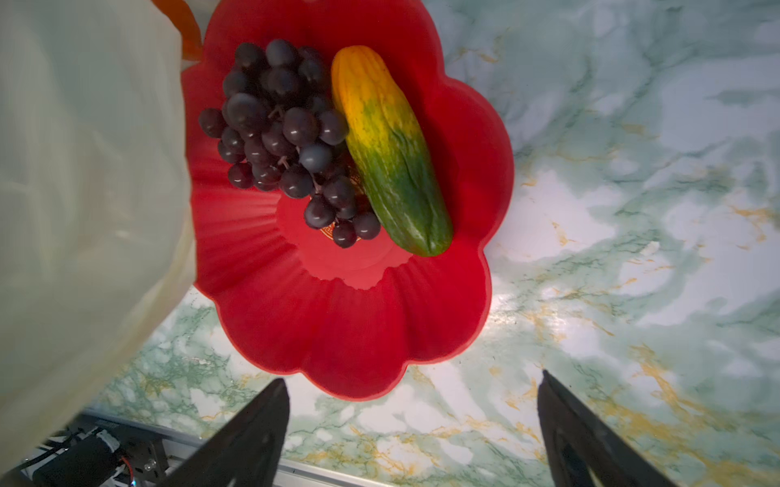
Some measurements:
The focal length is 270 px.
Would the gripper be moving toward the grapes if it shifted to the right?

No.

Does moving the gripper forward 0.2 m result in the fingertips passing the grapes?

Yes.

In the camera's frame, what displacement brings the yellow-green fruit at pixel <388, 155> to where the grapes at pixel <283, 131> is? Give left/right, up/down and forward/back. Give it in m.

Left: 0.055 m, up: 0.010 m and back: 0.007 m.

